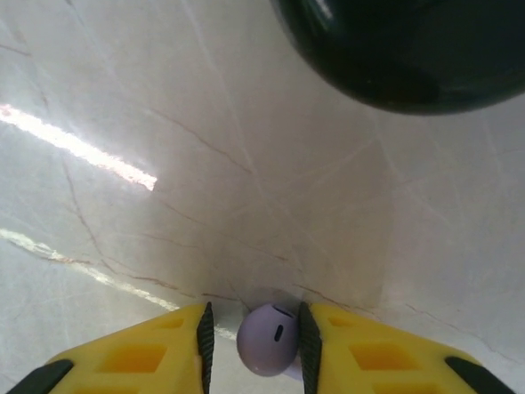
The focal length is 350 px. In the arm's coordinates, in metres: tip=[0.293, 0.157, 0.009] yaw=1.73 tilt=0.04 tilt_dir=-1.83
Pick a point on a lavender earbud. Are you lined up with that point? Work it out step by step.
Lavender earbud: at (267, 336)
Going straight down, the gripper lands at: (255, 322)
Error right in the picture ≈ 0.004 m
Error up in the picture ≈ 0.003 m
Picture right, in the arm's axes = (cos(yaw), sin(yaw)) = (cos(1.73), sin(1.73)) = (-0.159, 0.987)
Picture up, in the arm's axes = (-sin(yaw), cos(yaw)) = (-0.987, -0.159)
Move = error right × picture right + error up × picture up = 0.004 × (-0.159, 0.987) + 0.003 × (-0.987, -0.159) = (-0.004, 0.003) m
New position = tip + move = (0.293, 0.157) + (-0.004, 0.003) = (0.289, 0.160) m
Length of the move = √((-0.004)² + 0.003²) = 0.005 m
Lined up (within 0.02 m)? 0.005 < 0.02, so yes
